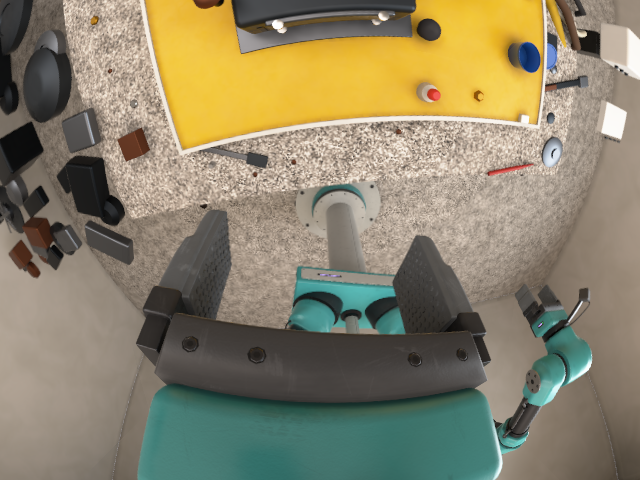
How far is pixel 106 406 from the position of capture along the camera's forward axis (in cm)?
151.2

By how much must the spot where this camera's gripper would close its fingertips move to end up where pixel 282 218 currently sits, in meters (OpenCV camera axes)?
(-0.252, -0.150, 1.546)

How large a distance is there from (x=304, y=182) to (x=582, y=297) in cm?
76.7

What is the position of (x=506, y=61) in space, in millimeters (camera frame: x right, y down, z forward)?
(503, -482, 424)

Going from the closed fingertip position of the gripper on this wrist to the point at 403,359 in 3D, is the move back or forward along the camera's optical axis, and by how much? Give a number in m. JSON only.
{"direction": "back", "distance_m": 0.069}

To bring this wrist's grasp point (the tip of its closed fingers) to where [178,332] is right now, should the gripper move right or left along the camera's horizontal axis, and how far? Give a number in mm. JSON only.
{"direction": "left", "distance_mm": 37}

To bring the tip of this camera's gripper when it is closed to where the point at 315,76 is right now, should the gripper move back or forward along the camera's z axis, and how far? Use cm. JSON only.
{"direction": "forward", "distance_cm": 36.6}

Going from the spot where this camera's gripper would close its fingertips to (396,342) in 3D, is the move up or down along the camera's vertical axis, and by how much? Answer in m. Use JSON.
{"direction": "down", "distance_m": 0.024}

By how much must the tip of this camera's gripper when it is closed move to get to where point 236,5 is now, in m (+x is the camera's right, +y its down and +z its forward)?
(-0.149, -0.424, 0.162)

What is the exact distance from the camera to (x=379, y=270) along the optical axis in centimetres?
202.0

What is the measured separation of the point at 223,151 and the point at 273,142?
0.146 metres

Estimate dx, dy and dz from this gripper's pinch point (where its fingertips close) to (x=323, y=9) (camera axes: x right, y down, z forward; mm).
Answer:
(6, -409, 180)

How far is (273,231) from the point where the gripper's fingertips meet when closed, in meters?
1.648

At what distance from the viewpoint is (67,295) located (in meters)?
1.450

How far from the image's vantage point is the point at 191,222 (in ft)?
5.494

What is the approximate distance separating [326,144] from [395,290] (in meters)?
0.592

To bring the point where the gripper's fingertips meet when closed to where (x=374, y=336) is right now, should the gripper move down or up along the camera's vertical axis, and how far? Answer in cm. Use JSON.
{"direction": "down", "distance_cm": 2.2}

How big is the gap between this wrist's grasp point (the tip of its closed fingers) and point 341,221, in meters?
1.177

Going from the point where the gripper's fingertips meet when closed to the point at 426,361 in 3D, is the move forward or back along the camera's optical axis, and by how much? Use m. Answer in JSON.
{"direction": "back", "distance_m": 0.069}

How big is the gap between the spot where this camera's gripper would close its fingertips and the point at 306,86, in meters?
0.528
